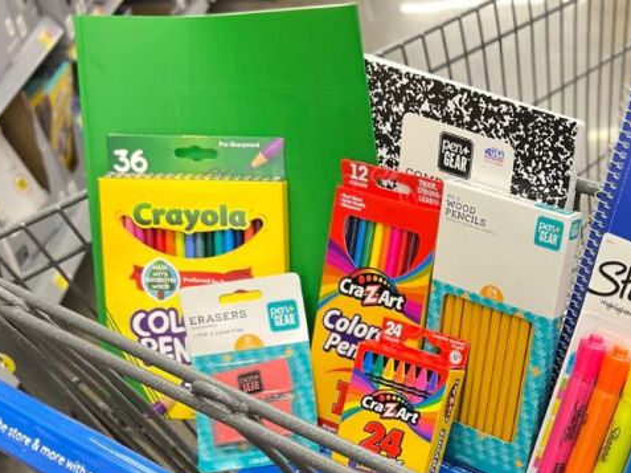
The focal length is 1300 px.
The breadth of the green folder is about 23.5 cm.
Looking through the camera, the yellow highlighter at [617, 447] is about 90.2 cm away.
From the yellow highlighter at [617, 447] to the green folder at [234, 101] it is 39.6 cm.
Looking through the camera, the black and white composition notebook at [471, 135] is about 95.8 cm away.
